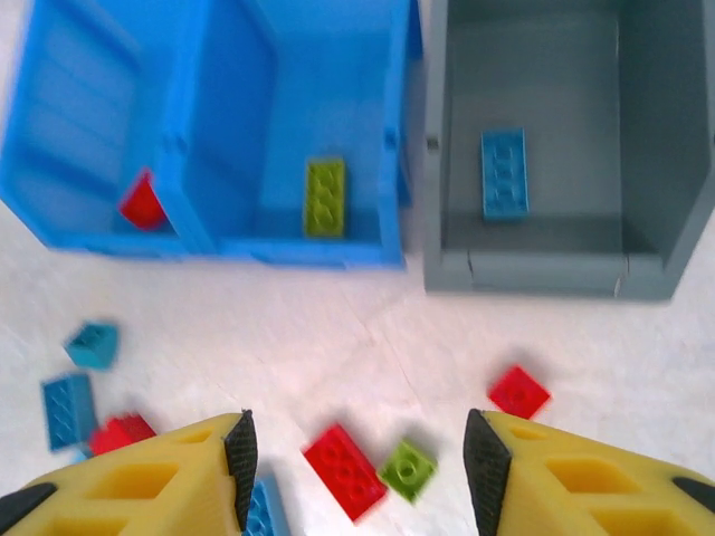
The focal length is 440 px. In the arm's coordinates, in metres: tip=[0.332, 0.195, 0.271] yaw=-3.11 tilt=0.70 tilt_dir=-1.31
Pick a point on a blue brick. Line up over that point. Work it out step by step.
Blue brick: at (503, 172)
Spot straight below the gripper: (423, 385)
Offset right in the picture ~ 0.069 m
Offset up in the picture ~ 0.156 m
Picture right, in the arm's axes = (cos(yaw), sin(yaw)) = (cos(-3.11), sin(-3.11)) = (-1.000, -0.032)
Picture up, in the arm's axes = (-sin(yaw), cos(yaw)) = (0.032, -1.000)
Move = offset right * picture right + offset up * picture up = 0.069 * (-1.000, -0.032) + 0.156 * (0.032, -1.000) = (-0.064, -0.158) m
Goal = tip + move = (0.332, 0.195) + (-0.064, -0.158) = (0.268, 0.037) m
Length of the move = sqrt((-0.064)**2 + (-0.158)**2) = 0.170 m
Lined up already (within 0.02 m)? 0.170 >= 0.02, so no
